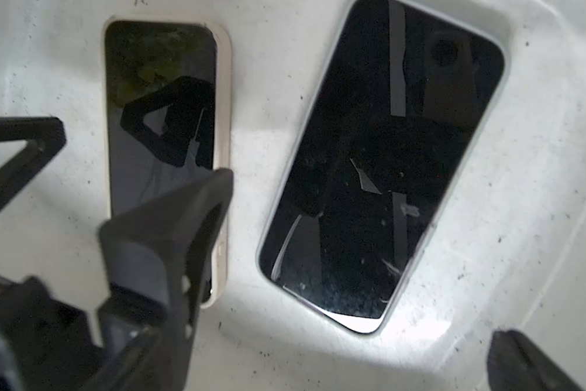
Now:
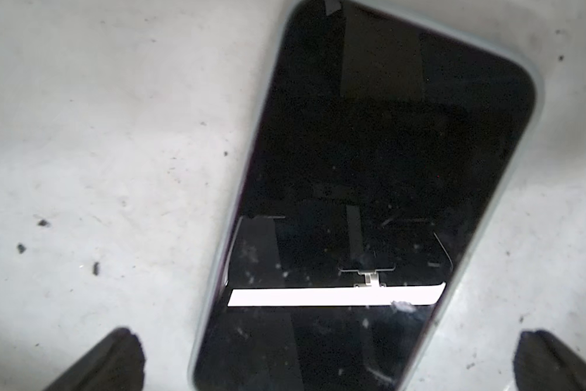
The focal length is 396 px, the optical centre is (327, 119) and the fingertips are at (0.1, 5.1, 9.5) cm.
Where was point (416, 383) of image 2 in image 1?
[419, 288]
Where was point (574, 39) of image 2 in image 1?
[535, 32]
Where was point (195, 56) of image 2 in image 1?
[290, 31]
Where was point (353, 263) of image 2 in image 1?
[377, 189]
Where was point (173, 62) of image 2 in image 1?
[276, 34]
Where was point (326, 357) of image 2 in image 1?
[352, 247]
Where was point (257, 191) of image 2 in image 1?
[318, 124]
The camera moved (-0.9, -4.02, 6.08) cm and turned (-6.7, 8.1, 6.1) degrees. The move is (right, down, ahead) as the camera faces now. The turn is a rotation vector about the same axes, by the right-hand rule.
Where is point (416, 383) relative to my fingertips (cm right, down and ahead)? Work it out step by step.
Same point in image 1: (419, 288)
Lens distortion: small
Corrected for the turn = (419, 288) rotated by (6.7, -8.1, -6.1) degrees = (373, 225)
Shift in y = 225 - 383 = -158 px
Pixels from centre = 225 - 119 = 106 px
Depth = (focal length * move down - pixels from centre * move ahead) / shift = (396 * (-4.02) - 106 * 6.08) / (-158) = (-1591.92 - 644.48) / (-158) = -2236.4 / (-158) = 14.2 cm
Right of the camera ≈ 3.2 cm
Down from the camera ≈ 8.9 cm
From the fingertips = (right, down, depth) - fingertips = (3.2, 8.9, 14.2) - (0.1, 5.1, 9.5) = (3.1, 3.8, 4.7) cm
Is that point where the fingertips would close? no
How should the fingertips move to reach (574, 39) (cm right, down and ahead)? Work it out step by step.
Same point in image 1: (535, 32)
Lens distortion: small
Corrected for the turn = (535, 32) rotated by (6.7, -8.1, -6.1) degrees = (462, -30)
Shift in x = 462 - 574 = -112 px
Pixels from centre = 462 - 327 = 135 px
Depth = (focal length * move right - pixels from centre * move ahead) / shift = (396 * (-0.9) - 135 * 6.08) / (-112) = (-356.4 - 820.8) / (-112) = -1177.2 / (-112) = 10.5 cm
Right of the camera = (x - centre x) * depth / focal length = (574 - 327) * 10.5 / 396 = 6.5 cm
Down from the camera = (y - centre y) * depth / focal length = (39 - 119) * 10.5 / 396 = -2.1 cm
From the fingertips = (right, down, depth) - fingertips = (6.5, -2.1, 10.5) - (0.1, 5.1, 9.5) = (6.4, -7.2, 1.0) cm
Is that point where the fingertips would close? no
